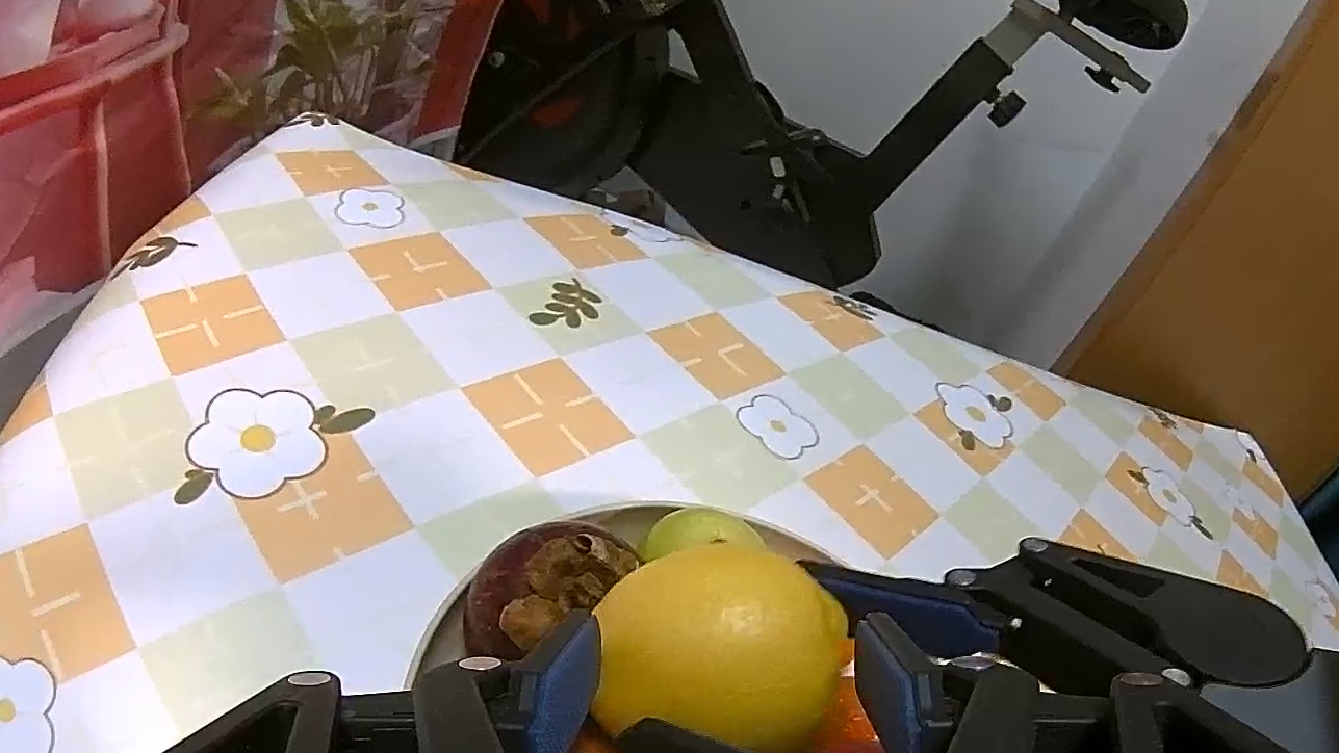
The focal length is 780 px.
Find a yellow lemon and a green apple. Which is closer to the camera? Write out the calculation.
Yellow lemon: at (718, 640), depth ≈ 15.3 cm
Green apple: at (700, 518), depth ≈ 25.8 cm
Compare the depths: 15.3 < 25.8
Closer to the camera: yellow lemon
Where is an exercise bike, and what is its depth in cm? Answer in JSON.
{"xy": [580, 95], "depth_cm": 108.0}
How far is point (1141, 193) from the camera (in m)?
1.09
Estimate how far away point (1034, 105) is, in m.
1.12
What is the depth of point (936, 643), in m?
0.19
